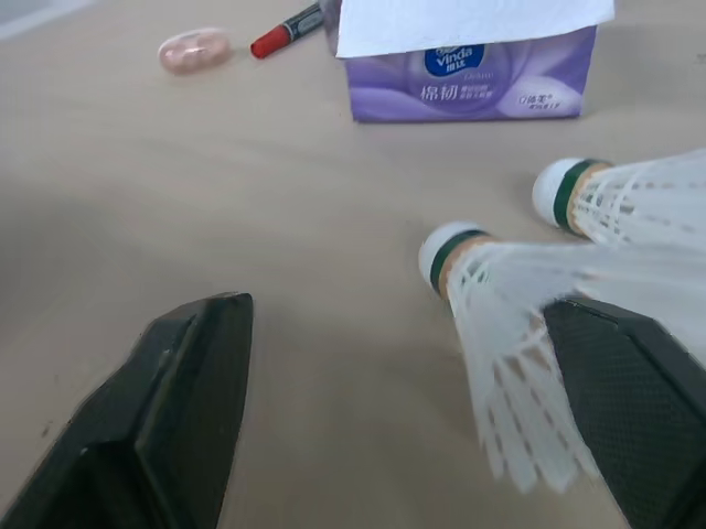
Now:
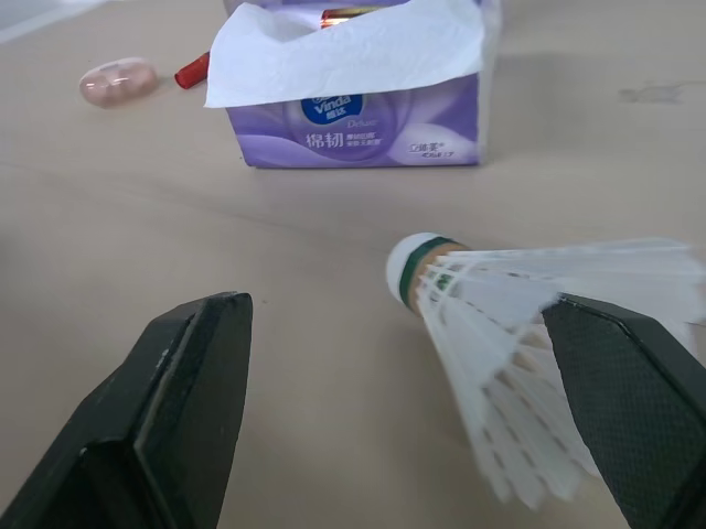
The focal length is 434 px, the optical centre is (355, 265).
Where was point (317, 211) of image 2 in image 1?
[437, 155]
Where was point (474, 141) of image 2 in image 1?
[581, 93]
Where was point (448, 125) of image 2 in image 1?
[560, 77]
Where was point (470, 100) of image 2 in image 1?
[585, 53]
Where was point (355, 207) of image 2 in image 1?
[475, 152]
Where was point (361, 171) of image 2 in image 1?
[468, 123]
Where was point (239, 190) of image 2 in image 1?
[352, 140]
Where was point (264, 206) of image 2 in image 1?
[383, 153]
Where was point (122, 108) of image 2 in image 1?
[203, 75]
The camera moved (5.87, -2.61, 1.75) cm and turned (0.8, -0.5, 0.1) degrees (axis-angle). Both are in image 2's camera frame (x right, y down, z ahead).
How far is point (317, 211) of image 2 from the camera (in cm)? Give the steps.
Match in image 1: (437, 155)
Lens distortion: small
With the camera's turn undone = (437, 155) rotated by (-0.8, 0.5, -0.1) degrees = (440, 161)
Shift in x = 440 − 317 = 123 px
Pixels from centre = 440 − 355 = 85 px
Depth = (focal length × move right − pixels from centre × move ahead) ÷ shift = (434 × 5.87 − 85 × 1.75) ÷ 123 = (2547.58 − 148.75) ÷ 123 = 2398.83 ÷ 123 = 19.5 cm
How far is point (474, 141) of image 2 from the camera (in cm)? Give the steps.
Match in image 1: (581, 93)
Lens distortion: small
With the camera's turn undone = (581, 93) rotated by (-0.8, 0.5, -0.1) degrees = (584, 99)
Shift in x = 584 − 474 = 110 px
Pixels from centre = 584 − 355 = 229 px
Depth = (focal length × move right − pixels from centre × move ahead) ÷ shift = (434 × 5.87 − 229 × 1.75) ÷ 110 = (2547.58 − 400.75) ÷ 110 = 2146.83 ÷ 110 = 19.5 cm
